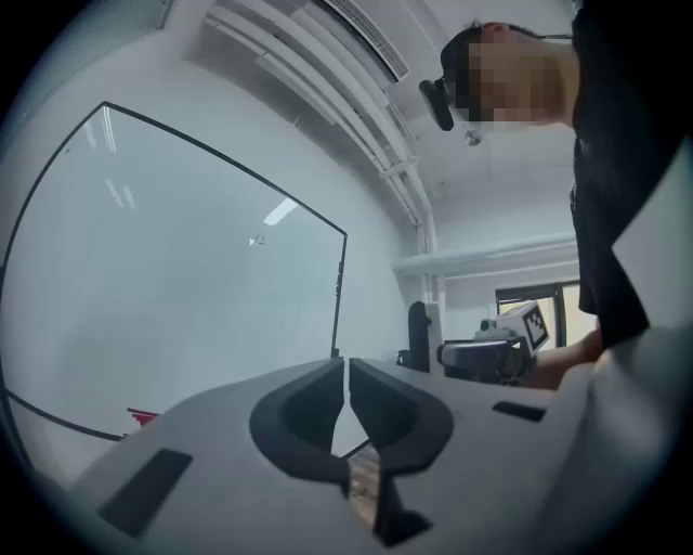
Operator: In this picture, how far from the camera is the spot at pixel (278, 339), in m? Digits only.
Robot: 0.52
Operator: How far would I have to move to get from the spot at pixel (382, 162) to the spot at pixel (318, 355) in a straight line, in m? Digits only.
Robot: 1.72
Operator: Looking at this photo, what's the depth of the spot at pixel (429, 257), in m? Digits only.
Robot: 1.73
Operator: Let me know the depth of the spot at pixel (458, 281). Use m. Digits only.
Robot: 1.91
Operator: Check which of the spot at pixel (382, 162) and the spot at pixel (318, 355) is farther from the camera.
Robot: spot at pixel (382, 162)
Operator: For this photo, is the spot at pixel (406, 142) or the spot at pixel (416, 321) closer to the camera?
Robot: spot at pixel (416, 321)
